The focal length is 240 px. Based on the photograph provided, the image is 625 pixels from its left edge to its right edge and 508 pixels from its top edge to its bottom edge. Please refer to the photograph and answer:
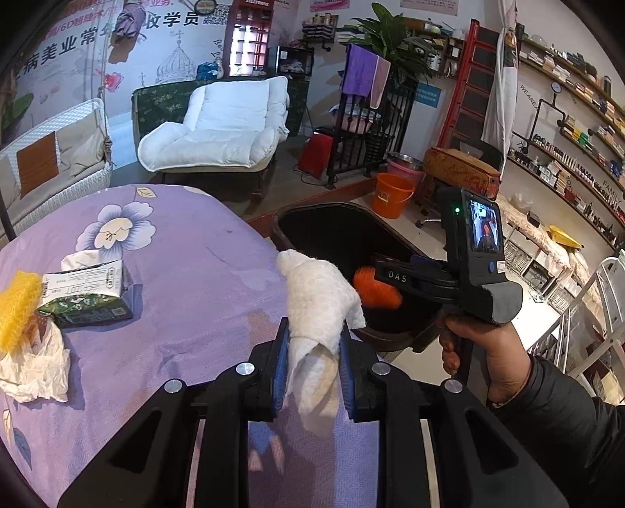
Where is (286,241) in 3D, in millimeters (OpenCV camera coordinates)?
(-38, -30, 338)

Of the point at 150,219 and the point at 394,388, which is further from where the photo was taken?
the point at 150,219

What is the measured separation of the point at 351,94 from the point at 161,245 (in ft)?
4.568

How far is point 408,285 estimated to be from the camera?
0.622 feet

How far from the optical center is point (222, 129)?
140.8 cm

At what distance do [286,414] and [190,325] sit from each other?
0.105 m

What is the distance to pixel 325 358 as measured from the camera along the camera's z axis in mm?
109

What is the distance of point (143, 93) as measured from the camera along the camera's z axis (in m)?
1.203

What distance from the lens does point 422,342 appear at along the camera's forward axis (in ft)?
0.825

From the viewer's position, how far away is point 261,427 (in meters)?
0.125

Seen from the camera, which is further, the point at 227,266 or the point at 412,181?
the point at 412,181

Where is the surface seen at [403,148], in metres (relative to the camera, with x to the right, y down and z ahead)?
(0.878, -1.112, 2.041)

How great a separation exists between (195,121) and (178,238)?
1.654 m

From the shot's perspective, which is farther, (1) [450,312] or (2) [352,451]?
(1) [450,312]

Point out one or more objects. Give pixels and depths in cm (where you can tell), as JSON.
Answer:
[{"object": "purple floral tablecloth", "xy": [195, 281], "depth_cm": 21.6}, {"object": "white crumpled paper towel", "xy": [318, 304], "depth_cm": 12.0}, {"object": "green-and-white carton", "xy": [83, 291]}, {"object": "crumpled white tissue", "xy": [33, 367]}, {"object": "yellow foam net", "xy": [17, 308]}]

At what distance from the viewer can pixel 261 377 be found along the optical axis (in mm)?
74

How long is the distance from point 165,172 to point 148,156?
20.4cm

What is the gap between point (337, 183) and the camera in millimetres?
1652
